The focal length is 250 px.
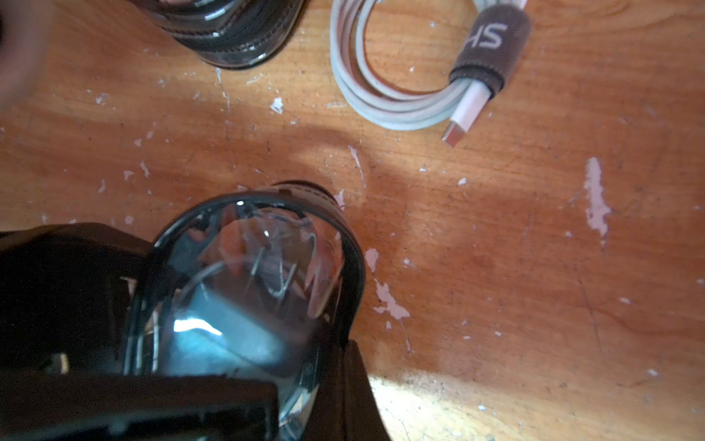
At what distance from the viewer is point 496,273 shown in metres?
0.104

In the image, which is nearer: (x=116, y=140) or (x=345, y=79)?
(x=345, y=79)

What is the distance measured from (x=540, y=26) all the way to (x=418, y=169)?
71 millimetres

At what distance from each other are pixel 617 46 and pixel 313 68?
122 mm

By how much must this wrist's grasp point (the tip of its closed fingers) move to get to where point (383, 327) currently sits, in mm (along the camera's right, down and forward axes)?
(17, -3, 17)

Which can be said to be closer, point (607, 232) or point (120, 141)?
point (607, 232)

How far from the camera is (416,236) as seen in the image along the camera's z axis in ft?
0.358

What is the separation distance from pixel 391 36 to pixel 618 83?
9.0 cm

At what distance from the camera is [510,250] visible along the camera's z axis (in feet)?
0.338

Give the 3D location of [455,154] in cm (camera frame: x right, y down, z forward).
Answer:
(4.8, -2.4, 10.6)

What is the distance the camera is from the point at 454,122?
9.4 cm

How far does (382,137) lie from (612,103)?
89 mm

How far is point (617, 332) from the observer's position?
0.319 ft

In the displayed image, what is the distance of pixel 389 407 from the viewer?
11.3 centimetres

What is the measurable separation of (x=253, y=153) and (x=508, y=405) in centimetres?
15.5

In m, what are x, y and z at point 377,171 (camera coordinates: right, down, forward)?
(0.015, -0.018, 0.111)

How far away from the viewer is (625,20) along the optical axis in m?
0.094

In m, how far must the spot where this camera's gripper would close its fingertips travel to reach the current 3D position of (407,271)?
0.041

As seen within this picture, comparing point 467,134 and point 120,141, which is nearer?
point 467,134

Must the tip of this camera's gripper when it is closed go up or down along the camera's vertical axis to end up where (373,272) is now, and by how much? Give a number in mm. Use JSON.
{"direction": "up", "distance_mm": 26}

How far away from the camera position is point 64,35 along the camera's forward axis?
13.8 centimetres

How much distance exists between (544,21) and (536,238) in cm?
8.2

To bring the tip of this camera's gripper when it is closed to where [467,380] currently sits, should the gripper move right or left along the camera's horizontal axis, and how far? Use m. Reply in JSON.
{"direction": "right", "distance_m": 0.053}

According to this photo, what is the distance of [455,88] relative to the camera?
0.093 m

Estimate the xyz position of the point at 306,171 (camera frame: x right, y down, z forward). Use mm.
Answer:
(-18, -19, 117)
